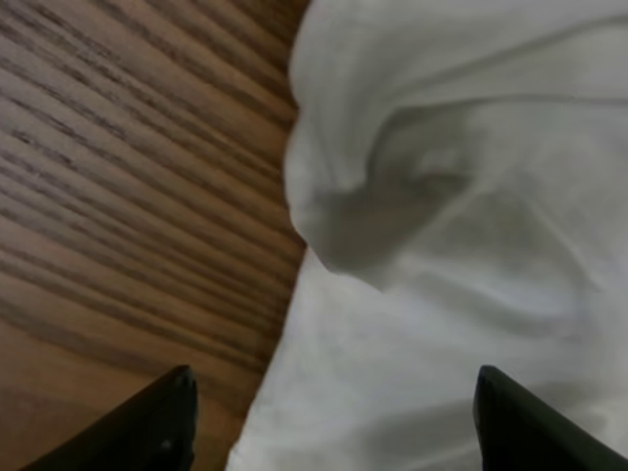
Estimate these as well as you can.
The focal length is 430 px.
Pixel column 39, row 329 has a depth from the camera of 13.9 cm.
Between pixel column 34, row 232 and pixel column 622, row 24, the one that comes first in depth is pixel column 622, row 24.
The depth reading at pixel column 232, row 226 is 12.3 cm.
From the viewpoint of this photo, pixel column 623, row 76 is 10.5 cm away.
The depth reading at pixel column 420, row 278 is 13.8 cm.
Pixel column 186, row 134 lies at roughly 10.7 cm from the camera.
